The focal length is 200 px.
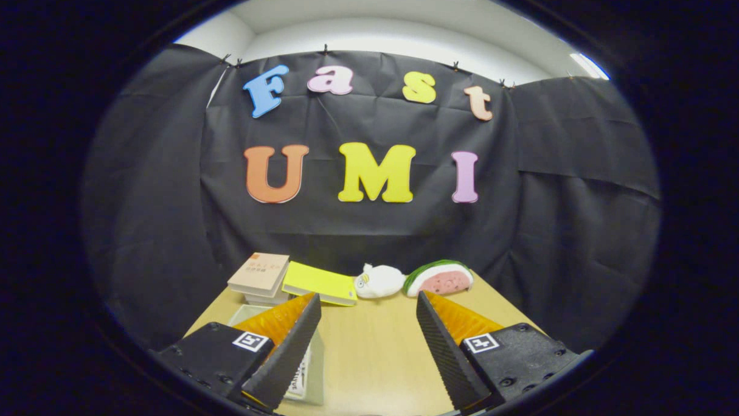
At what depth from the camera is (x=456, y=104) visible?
0.89m

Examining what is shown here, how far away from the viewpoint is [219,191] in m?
0.80

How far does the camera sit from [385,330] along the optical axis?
0.47 m

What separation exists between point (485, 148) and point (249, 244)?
142.9 centimetres

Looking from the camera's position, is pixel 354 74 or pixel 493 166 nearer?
pixel 354 74

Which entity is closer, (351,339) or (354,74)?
(351,339)

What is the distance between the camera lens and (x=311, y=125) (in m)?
0.84

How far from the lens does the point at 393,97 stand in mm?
858

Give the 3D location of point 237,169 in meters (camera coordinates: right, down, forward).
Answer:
(-0.674, -0.233, 0.817)

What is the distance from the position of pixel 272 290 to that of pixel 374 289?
0.35 m

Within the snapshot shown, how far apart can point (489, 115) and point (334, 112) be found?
92.5cm

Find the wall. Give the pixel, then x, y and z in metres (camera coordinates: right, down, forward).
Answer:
(367, 235), at (-0.009, 0.147, 0.927)

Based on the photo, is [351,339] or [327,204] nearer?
[351,339]

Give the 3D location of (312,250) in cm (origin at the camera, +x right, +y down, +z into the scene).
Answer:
(-27.7, 23.8, 90.8)

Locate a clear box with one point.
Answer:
[303, 371]

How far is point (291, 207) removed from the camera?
0.88 meters

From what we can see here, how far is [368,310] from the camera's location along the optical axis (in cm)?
57.6

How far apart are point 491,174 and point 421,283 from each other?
81.0cm

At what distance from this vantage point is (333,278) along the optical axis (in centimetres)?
67.1

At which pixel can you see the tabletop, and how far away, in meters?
[374,357], 0.356 meters
